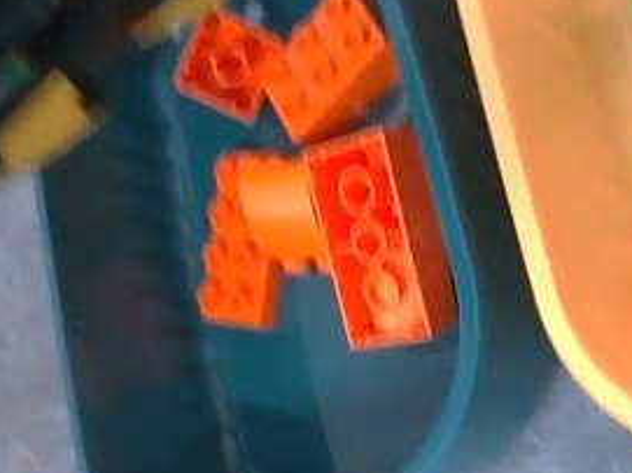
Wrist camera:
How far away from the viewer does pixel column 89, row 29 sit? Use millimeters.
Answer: around 228 millimeters
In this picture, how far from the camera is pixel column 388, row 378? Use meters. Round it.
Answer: around 0.30 meters
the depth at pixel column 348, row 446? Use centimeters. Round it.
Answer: around 31 centimeters
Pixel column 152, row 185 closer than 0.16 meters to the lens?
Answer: no
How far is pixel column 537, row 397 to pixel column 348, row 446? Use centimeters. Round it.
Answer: around 8 centimeters
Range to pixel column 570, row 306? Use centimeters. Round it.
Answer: around 20 centimeters
